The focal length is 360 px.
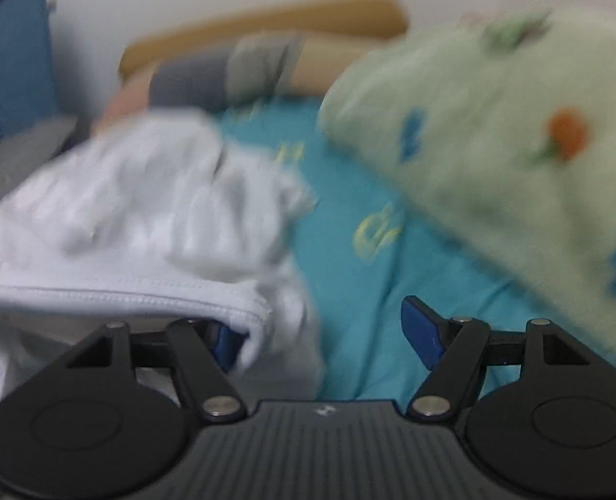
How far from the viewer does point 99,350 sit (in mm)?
79

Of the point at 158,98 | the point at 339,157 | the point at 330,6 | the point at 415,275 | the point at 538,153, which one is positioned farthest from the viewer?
the point at 330,6

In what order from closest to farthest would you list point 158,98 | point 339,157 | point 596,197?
point 596,197, point 339,157, point 158,98

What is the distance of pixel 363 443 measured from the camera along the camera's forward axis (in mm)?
50

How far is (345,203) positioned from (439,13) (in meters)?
0.955

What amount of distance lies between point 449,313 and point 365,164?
8.16 inches

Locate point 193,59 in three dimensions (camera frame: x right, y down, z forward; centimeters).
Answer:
(-25.9, -41.1, 67.1)

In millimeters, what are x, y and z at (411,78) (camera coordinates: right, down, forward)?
(106, -176, 326)

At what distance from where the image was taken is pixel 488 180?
0.258m

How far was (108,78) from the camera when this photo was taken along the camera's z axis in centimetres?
97.0

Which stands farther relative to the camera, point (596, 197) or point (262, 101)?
point (262, 101)

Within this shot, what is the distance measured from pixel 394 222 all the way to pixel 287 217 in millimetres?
110

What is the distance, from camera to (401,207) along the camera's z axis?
1.223 ft

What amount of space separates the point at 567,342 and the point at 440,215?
26.0cm

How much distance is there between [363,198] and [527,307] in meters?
0.217

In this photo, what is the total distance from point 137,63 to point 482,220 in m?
1.002

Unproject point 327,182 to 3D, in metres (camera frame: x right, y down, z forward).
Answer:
(0.023, -0.083, 0.430)

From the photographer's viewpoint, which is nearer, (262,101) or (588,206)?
(588,206)

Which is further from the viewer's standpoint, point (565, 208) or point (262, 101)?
point (262, 101)

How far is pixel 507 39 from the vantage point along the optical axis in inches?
10.16

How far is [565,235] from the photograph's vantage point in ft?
0.687

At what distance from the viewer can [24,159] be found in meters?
0.702

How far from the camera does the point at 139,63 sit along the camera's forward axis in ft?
2.761
